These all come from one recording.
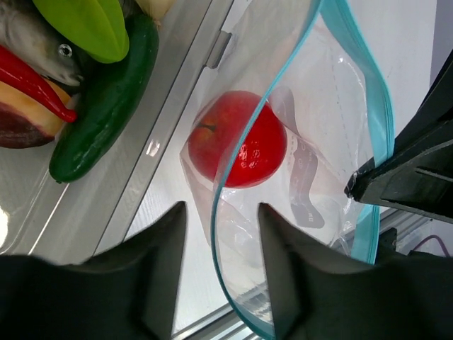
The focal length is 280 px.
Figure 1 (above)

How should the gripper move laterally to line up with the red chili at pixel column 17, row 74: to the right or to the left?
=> left
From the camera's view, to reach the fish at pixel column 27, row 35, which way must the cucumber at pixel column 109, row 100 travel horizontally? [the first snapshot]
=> left
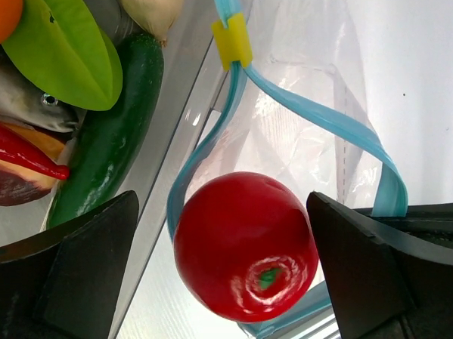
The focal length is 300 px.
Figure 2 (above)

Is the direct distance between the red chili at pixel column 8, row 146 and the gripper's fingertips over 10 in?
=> nope
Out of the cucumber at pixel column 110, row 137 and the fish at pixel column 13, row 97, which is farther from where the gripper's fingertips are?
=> fish
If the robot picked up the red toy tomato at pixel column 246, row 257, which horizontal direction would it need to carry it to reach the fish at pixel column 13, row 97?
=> left
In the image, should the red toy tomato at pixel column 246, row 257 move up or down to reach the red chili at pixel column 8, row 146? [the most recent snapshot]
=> up
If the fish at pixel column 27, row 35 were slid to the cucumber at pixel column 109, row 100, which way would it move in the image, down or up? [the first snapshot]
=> down
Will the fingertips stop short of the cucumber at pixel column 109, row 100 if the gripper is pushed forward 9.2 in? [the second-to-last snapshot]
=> nope
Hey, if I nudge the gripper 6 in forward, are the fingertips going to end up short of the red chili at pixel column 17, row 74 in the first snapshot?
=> nope
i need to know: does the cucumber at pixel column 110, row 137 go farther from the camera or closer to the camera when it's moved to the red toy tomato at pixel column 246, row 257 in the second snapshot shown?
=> closer
